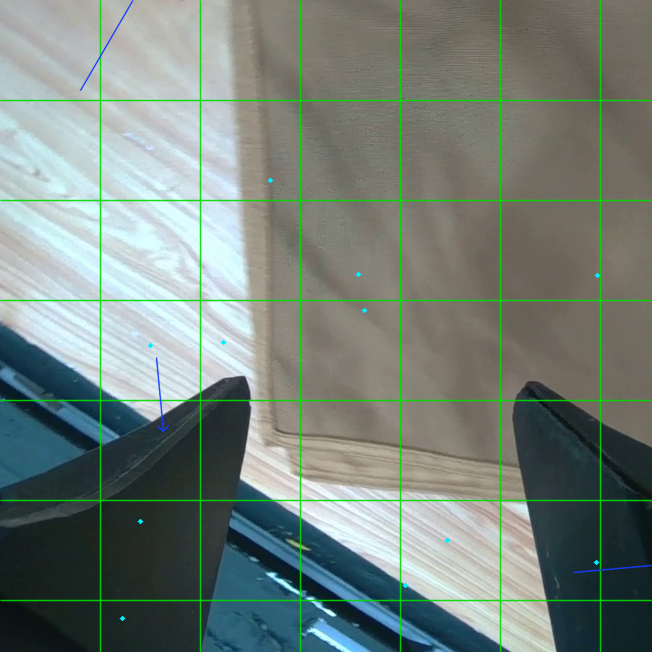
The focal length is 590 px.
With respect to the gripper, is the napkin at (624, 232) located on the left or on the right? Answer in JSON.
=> {"answer": "right"}
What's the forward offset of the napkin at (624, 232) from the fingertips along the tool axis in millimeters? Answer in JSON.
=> {"answer_mm": 73}
